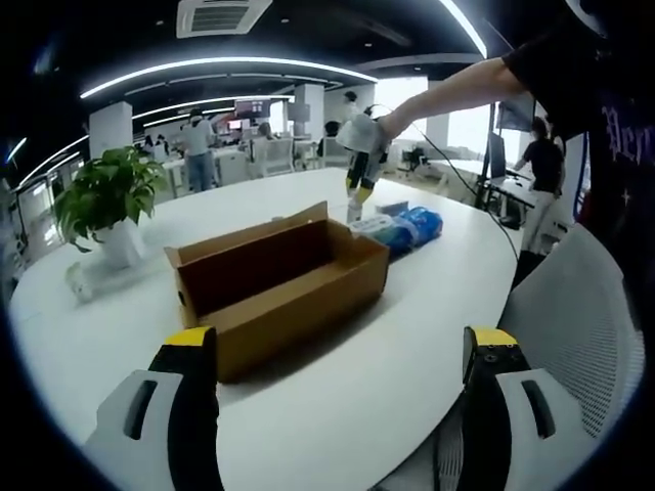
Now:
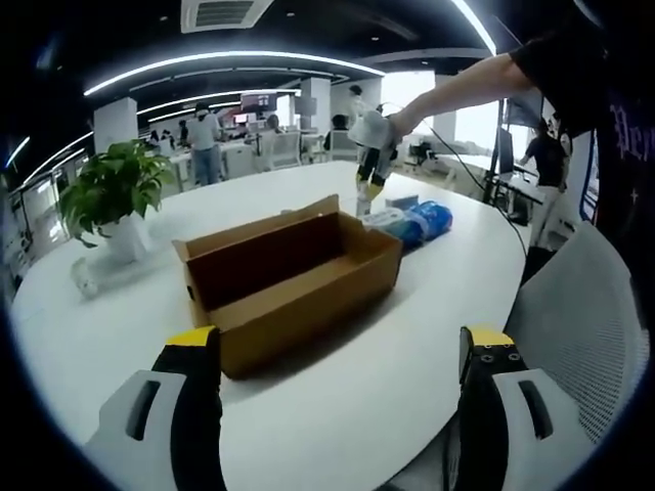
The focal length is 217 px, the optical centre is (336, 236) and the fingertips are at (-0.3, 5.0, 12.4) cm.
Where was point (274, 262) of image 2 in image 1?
[264, 268]
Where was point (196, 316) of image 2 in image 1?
[187, 321]
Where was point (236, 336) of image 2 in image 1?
[227, 339]
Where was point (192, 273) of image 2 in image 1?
[184, 279]
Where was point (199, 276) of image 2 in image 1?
[190, 282]
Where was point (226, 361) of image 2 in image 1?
[222, 362]
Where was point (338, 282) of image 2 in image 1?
[324, 289]
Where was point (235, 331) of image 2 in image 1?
[226, 335]
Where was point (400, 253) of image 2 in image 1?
[387, 259]
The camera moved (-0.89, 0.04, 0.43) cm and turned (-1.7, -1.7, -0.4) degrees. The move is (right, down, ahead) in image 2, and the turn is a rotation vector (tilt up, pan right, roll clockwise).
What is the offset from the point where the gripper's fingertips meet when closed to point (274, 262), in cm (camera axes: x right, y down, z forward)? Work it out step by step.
Same point in image 1: (264, 268)
Lens distortion: small
Corrected for the turn = (264, 268) rotated by (1.7, 1.7, 0.4) degrees = (271, 261)
Disparity in x = 271 - 274 = -3 px, too small to triangulate
Depth by eye ~ 35.6 cm
Right of the camera ~ -10.4 cm
Down from the camera ~ 4.4 cm
Offset = (right, down, depth) - fingertips = (-10.4, 4.4, 35.6) - (-0.3, 5.0, 12.4) = (-10.1, -0.6, 23.2) cm
Between the fingers? no
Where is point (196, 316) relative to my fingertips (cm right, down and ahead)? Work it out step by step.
Same point in image 1: (187, 321)
Lens distortion: too large to triangulate
Depth by eye ~ 18.1 cm
Right of the camera ~ -14.7 cm
Down from the camera ~ 8.4 cm
Offset = (right, down, depth) - fingertips = (-14.7, 8.4, 18.1) - (-0.3, 5.0, 12.4) = (-14.4, 3.4, 5.7) cm
Between the fingers? no
